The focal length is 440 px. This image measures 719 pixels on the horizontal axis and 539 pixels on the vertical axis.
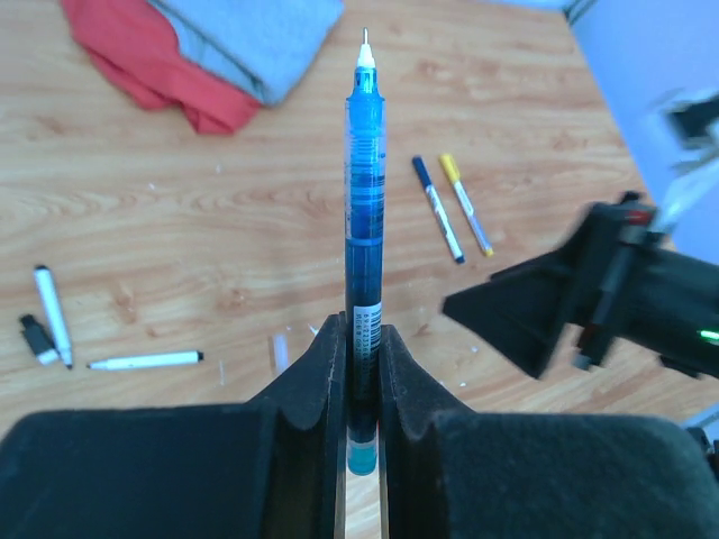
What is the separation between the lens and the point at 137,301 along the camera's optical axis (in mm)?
369

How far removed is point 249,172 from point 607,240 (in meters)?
0.35

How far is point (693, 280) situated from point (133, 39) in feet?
1.61

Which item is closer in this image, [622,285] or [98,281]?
[622,285]

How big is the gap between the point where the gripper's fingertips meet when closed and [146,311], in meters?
0.29

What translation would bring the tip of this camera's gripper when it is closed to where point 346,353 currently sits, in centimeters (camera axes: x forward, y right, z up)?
(-4.1, -0.4, -0.1)

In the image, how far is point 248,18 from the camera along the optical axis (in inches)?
18.15

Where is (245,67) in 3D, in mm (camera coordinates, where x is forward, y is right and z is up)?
(442, -123, 209)

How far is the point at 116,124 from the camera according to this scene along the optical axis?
1.352 ft

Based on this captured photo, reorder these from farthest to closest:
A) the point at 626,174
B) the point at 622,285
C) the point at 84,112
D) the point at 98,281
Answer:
the point at 626,174, the point at 84,112, the point at 98,281, the point at 622,285

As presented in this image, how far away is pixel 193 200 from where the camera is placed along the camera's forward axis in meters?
0.42

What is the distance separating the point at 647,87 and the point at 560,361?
0.55 metres

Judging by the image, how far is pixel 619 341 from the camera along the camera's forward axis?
580mm

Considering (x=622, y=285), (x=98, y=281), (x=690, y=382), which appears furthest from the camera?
(x=690, y=382)

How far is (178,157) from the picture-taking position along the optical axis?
425mm

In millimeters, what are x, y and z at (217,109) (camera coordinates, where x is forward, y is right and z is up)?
(429, -146, 161)

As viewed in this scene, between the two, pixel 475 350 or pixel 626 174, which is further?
pixel 626 174

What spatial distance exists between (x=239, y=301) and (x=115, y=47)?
268mm

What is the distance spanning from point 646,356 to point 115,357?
2.076ft

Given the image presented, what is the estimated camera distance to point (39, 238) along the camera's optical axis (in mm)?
355

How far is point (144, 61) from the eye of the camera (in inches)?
16.22

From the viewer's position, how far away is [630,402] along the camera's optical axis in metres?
0.55

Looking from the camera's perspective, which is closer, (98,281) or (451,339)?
(98,281)

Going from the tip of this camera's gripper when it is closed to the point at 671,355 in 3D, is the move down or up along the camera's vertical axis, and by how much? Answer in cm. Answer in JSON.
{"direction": "down", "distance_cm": 2.6}

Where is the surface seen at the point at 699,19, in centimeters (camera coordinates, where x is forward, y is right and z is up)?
(67.8, 51.9, 39.6)

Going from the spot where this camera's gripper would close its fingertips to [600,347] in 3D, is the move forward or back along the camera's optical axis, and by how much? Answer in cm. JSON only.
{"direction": "forward", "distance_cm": 9.0}

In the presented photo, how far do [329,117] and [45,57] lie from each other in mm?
280
